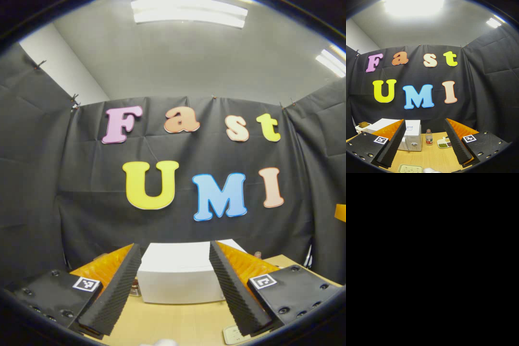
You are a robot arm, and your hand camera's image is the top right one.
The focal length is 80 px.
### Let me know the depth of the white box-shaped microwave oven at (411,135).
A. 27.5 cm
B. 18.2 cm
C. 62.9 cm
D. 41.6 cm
D.

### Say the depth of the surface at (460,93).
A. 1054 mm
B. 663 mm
A.

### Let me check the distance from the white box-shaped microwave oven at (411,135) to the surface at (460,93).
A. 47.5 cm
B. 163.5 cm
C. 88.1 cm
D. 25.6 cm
C.

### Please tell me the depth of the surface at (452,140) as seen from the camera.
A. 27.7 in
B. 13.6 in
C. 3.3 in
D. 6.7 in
C.

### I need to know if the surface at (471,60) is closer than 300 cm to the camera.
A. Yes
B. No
A.

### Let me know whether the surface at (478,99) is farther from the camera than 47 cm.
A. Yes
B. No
A.

